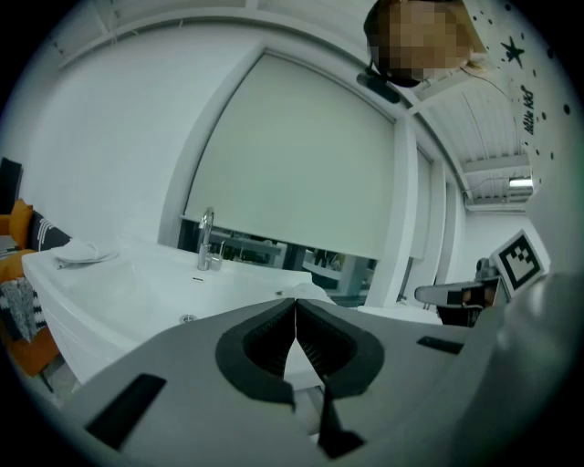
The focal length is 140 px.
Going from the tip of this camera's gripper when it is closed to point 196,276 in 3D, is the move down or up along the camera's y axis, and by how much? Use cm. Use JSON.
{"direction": "down", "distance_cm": 11.2}

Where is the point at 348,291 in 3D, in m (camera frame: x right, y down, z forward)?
(0.606, 0.644, 1.406)

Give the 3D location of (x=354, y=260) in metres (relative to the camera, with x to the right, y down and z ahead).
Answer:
(0.667, 0.295, 1.421)

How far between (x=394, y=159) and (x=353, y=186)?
0.698 m

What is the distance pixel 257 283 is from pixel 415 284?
2.104 metres

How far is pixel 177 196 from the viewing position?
1.865 ft

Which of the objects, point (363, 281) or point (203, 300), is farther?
point (363, 281)

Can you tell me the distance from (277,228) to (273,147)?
1.653 ft

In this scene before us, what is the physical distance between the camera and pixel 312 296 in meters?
0.420

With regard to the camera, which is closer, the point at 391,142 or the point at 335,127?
the point at 335,127

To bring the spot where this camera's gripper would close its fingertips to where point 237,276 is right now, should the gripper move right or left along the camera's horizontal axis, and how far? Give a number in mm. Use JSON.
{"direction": "left", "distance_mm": 242}

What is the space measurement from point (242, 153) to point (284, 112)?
426 millimetres

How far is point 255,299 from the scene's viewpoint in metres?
0.454

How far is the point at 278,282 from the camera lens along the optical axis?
58.6cm

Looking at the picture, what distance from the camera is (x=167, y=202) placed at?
49.8 cm

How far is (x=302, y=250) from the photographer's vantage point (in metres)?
0.927

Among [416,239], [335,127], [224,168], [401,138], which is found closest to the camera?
[224,168]

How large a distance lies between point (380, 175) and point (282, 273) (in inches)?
44.72

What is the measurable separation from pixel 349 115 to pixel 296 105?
0.488 meters

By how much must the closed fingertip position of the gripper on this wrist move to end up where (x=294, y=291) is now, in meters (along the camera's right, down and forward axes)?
(-0.005, 0.138, 0.324)

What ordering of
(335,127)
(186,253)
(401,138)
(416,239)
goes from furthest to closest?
(416,239)
(401,138)
(335,127)
(186,253)

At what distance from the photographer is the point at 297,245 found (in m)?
0.944

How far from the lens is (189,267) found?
0.472 meters

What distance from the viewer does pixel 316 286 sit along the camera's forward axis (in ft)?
1.455

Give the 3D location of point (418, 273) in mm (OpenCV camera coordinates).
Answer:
(1704, 544, 1466)

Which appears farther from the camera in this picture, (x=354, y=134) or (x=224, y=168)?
(x=354, y=134)

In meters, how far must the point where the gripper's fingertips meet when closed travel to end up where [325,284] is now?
1.675
